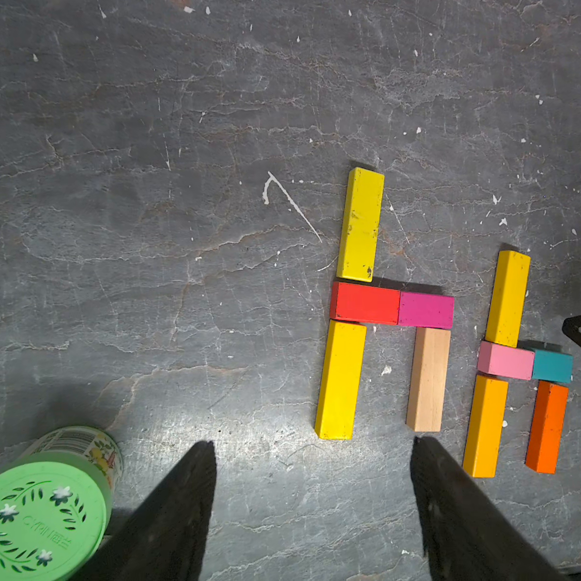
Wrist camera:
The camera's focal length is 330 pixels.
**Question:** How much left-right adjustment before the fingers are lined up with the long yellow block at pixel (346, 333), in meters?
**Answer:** right 0.027 m

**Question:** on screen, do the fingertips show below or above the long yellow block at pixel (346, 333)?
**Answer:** below

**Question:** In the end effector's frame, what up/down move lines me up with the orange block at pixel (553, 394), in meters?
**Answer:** down 0.175 m

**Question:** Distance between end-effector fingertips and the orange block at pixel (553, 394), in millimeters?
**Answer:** 370 mm

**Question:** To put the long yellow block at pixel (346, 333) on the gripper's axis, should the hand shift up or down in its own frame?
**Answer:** down

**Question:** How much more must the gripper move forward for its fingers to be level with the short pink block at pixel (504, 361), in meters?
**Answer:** 0.195 m

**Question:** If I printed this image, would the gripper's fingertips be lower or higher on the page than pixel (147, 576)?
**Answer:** higher

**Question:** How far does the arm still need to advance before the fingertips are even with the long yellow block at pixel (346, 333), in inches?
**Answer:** 6.3 in

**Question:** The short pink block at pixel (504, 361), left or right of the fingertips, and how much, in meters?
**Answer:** right 0.192 m

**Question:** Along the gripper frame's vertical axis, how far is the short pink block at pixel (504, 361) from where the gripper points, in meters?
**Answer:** down 0.129 m

